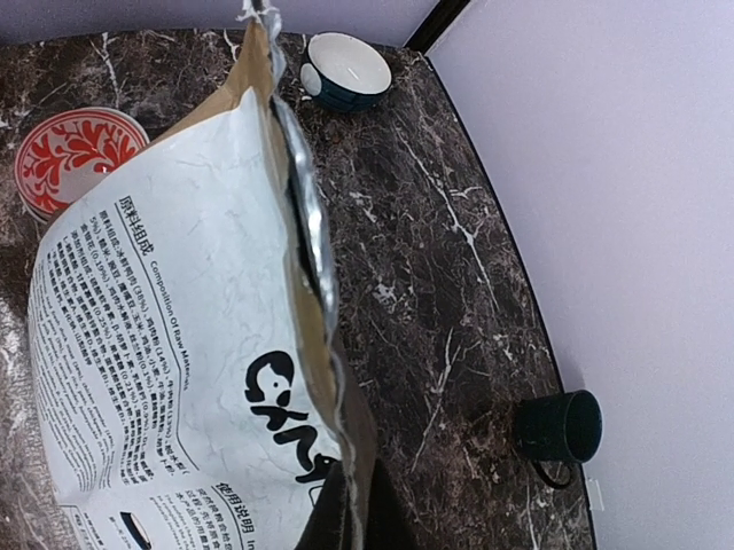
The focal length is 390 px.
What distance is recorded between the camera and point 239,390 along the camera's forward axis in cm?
10.0

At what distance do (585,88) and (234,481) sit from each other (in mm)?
562

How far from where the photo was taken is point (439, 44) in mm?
614

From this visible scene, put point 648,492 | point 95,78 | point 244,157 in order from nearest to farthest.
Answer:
point 244,157 → point 95,78 → point 648,492

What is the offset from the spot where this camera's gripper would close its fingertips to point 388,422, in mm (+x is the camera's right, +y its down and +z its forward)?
(32, 95, 281)

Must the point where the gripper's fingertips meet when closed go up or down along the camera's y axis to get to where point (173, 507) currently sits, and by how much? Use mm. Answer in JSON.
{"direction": "down", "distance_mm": 26}

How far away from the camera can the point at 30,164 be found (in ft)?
0.769

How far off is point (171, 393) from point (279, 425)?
0.040m

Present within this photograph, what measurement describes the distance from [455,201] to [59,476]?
0.513 m

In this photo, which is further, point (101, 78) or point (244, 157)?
point (101, 78)

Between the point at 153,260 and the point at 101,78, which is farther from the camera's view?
the point at 101,78

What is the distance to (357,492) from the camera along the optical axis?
7.4 centimetres

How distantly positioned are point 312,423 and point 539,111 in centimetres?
55.5

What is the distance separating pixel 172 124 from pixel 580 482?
28.66 inches

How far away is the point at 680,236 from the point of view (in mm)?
359

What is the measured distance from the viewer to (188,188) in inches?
4.17

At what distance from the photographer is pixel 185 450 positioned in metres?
0.106

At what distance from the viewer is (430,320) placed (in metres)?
0.436

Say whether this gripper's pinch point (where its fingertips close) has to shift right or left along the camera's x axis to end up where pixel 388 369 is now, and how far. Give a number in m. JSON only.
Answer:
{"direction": "right", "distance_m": 0.032}

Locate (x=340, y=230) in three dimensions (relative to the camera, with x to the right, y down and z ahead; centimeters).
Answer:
(-1.7, -4.8, 41.9)

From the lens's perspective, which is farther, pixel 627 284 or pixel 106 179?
pixel 627 284

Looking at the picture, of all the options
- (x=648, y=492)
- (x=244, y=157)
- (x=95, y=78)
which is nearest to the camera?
(x=244, y=157)

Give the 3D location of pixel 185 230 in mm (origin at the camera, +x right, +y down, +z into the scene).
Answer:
(-50, -13, 107)

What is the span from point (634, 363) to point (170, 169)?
0.559m

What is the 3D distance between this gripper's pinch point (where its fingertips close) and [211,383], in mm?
48

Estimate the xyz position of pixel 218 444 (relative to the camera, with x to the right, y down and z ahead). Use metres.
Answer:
(-0.040, 0.049, 0.103)

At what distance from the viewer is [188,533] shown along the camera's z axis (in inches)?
4.18
